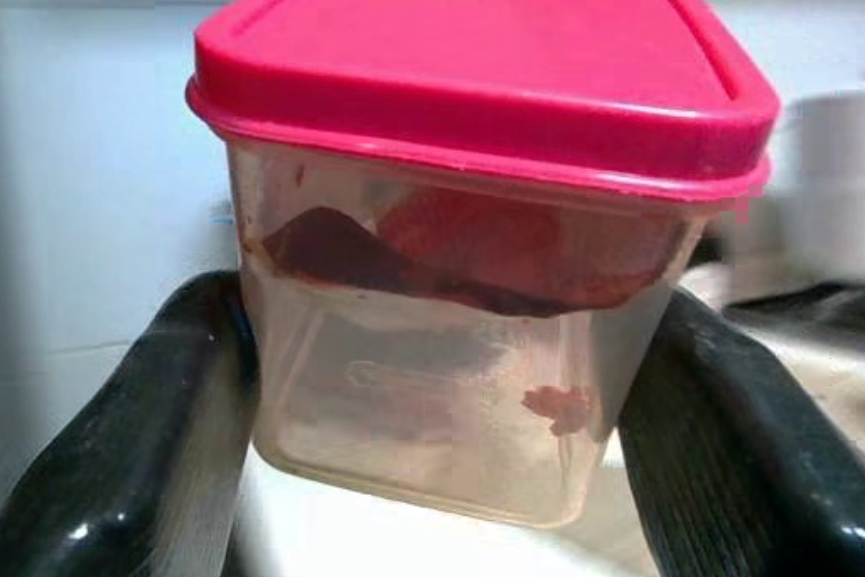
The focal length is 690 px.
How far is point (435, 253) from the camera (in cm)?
7.5
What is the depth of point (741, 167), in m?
0.062
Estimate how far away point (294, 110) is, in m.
0.065
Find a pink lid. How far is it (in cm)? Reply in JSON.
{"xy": [575, 66], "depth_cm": 6.9}
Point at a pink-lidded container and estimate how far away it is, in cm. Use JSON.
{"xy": [489, 137], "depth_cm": 6.3}
